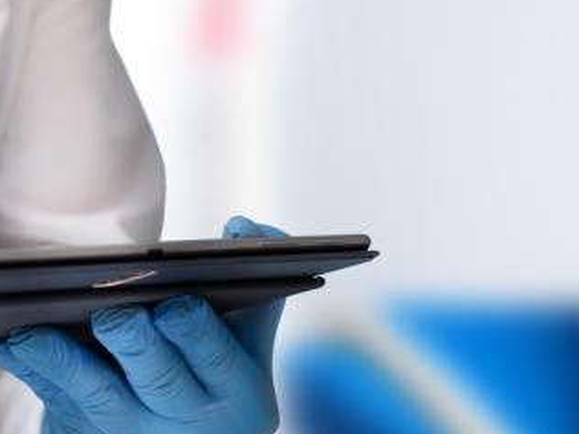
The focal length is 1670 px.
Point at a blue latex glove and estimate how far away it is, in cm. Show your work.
Location: (152, 390)
Opposite edges: (46, 412), (270, 368)
Size in pixels = √((270 − 46)² + (412 − 368)²) = 228 px
Physical size ≈ 10.0 cm
Distance = focal length × physical size / size in pixels = 1670 × 10.0 / 228 = 73.2 cm
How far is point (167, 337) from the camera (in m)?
0.689
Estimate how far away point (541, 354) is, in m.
0.956
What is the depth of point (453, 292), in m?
0.993
